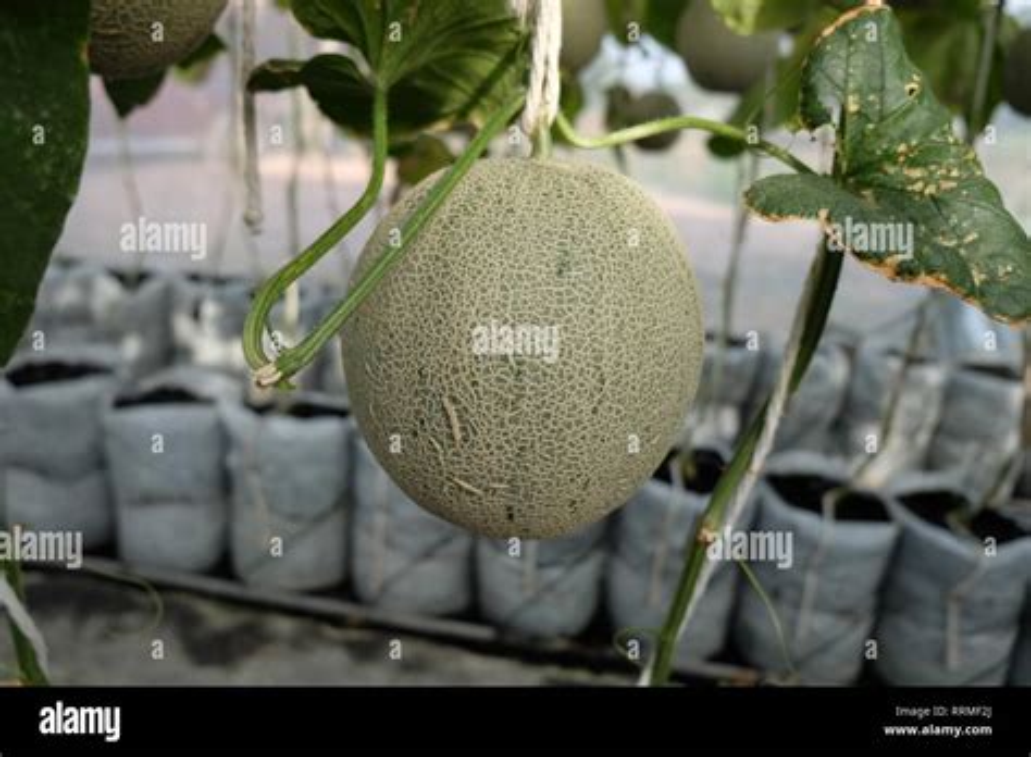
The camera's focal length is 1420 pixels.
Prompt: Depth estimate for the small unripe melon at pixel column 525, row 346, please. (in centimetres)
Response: 50.5 cm.

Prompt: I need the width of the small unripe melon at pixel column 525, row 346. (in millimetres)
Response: 129 mm.

